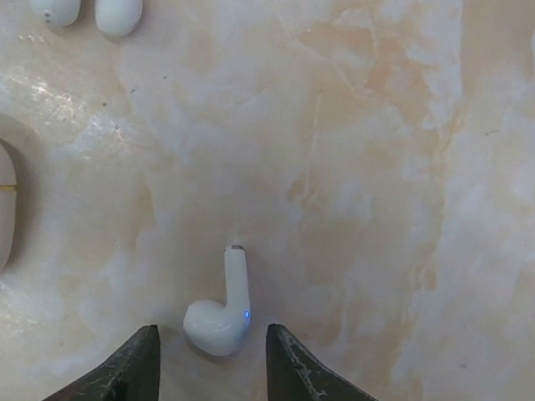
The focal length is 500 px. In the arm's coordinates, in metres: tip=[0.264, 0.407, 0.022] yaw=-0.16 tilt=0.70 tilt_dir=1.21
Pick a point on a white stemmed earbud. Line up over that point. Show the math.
White stemmed earbud: pixel (221, 315)
Spot straight below the gripper: (213, 340)
Error right in the image ≈ 0.003 m
Error up in the image ≈ 0.009 m
Image right, in the arm's axes = (cos(yaw), sin(yaw)) = (cos(-0.16), sin(-0.16)) = (0.987, -0.159)
Image up, in the arm's axes = (-sin(yaw), cos(yaw)) = (0.159, 0.987)
Move = error right · image right + error up · image up = 0.003 · (0.987, -0.159) + 0.009 · (0.159, 0.987) = (0.004, 0.008) m
Target = tip + move = (0.264, 0.407) + (0.004, 0.008) = (0.268, 0.415) m
Length of the move = √(0.004² + 0.008²) = 0.009 m
Lined up to begin with (within 0.02 m)? 0.009 < 0.02, so yes
